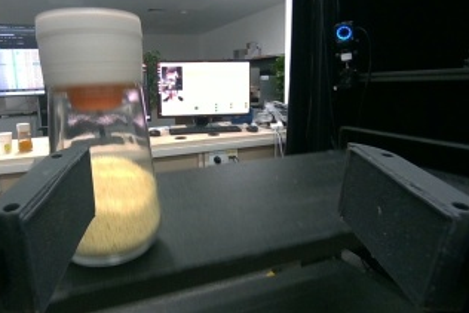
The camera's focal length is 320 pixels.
> What does the white lid at [89, 48] measure lengthwise? Round it.
5 centimetres
> Camera-to-white lid at [89, 48] range?
1: 22 centimetres 2: 16 centimetres
2
> Please work out how wide the white lid at [89, 48] is.
1: 2 centimetres 2: 1 centimetre 3: 4 centimetres
3
